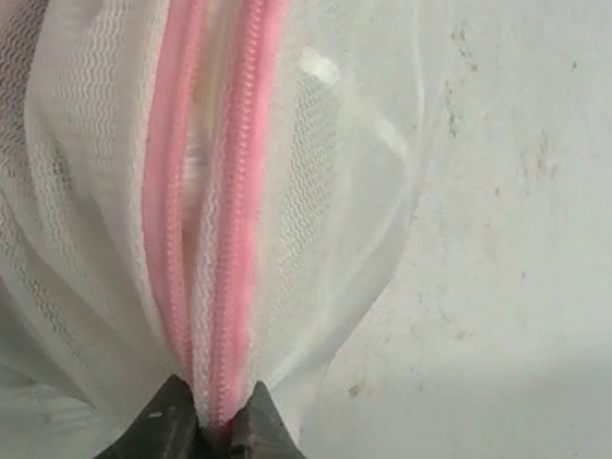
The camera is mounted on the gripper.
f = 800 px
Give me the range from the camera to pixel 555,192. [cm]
50.4
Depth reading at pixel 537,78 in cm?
47.8
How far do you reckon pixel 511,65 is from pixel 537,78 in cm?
3.2
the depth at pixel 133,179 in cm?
12.6
